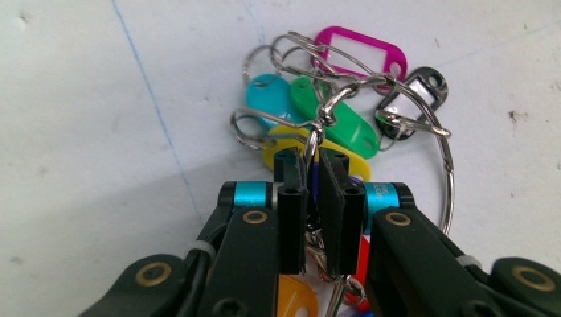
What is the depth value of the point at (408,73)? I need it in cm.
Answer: 14.4 cm.
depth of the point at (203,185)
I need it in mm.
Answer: 114 mm.
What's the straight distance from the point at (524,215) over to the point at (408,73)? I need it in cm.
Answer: 9.5 cm.
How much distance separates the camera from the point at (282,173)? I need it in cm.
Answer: 9.2 cm.
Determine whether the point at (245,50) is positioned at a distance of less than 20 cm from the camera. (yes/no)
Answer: Yes.
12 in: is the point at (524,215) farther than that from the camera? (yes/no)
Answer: No.
